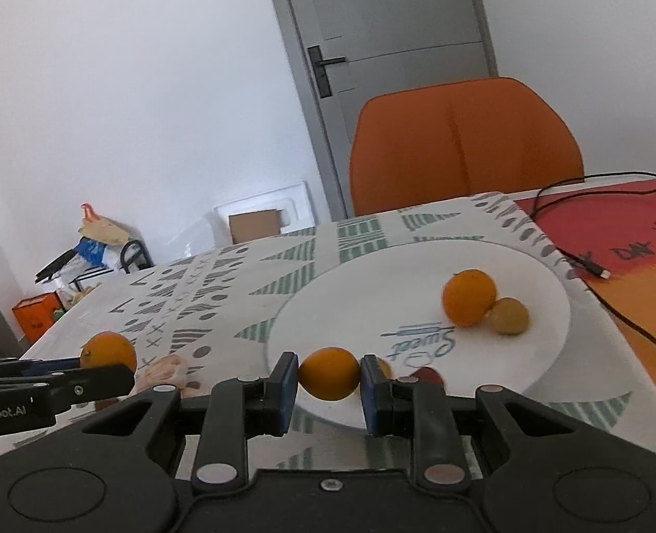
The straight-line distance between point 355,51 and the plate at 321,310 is 1.5 m.
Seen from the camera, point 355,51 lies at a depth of 1.5 m.
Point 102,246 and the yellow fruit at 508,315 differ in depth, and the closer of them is the yellow fruit at 508,315.
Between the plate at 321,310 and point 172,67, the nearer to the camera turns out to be the plate at 321,310.
